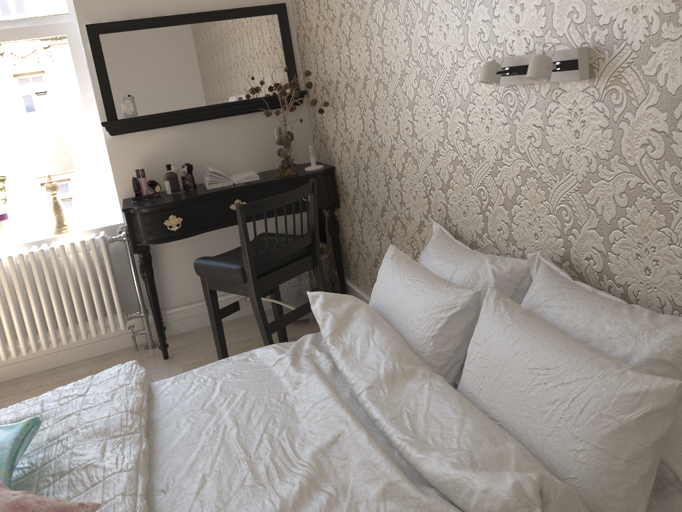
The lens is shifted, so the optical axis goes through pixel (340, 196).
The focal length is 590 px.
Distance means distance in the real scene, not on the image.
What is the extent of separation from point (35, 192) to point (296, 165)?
1.46 metres

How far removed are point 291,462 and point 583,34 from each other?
1.14m

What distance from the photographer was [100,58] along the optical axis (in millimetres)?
3030

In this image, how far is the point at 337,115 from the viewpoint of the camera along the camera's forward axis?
2965mm

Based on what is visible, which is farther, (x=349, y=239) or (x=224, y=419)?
(x=349, y=239)

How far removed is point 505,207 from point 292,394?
2.63ft

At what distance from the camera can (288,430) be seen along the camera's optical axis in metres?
1.41

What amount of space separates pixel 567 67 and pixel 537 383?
689mm

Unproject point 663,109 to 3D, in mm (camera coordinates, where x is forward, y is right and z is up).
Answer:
(1137, 623, 170)

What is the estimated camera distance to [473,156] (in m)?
1.82

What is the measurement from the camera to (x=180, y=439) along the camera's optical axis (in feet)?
4.73

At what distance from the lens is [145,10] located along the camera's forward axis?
3.08 m

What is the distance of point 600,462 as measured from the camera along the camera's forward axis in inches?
39.1

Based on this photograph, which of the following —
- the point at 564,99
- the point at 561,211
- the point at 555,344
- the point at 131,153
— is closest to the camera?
the point at 555,344

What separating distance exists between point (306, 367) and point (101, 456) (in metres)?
0.55

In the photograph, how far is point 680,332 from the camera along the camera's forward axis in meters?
1.08

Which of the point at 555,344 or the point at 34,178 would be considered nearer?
the point at 555,344

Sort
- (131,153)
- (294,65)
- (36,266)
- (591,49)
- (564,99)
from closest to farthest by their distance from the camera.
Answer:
(591,49) < (564,99) < (36,266) < (131,153) < (294,65)

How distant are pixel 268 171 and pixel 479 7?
197cm

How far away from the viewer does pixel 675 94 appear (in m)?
1.11

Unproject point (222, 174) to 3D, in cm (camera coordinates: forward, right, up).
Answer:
(305, -62, 12)

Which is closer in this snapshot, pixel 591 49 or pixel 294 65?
pixel 591 49

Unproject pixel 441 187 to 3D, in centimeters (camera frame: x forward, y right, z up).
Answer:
(207, 35, 3)
